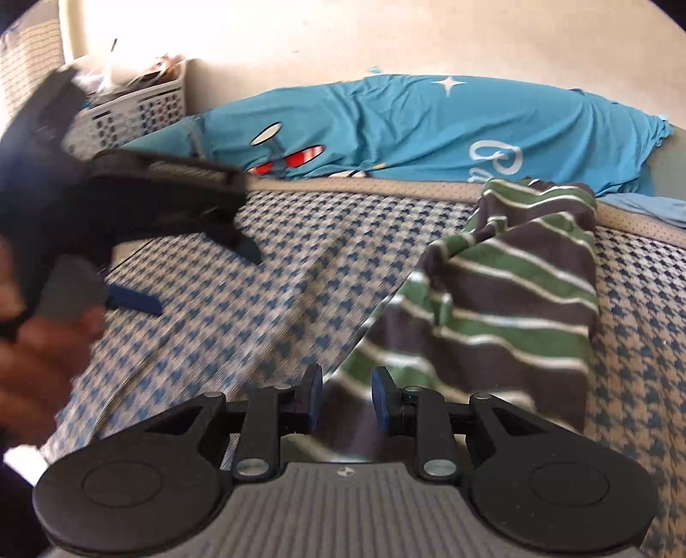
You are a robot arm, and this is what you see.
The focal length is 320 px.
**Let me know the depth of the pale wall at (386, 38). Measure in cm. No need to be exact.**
42 cm

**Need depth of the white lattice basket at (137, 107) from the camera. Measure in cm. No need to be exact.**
50 cm

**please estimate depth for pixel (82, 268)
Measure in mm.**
116 mm

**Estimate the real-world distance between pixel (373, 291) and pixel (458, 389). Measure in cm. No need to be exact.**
13 cm

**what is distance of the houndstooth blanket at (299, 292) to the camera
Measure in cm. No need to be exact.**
29 cm

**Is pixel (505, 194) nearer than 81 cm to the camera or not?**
Yes

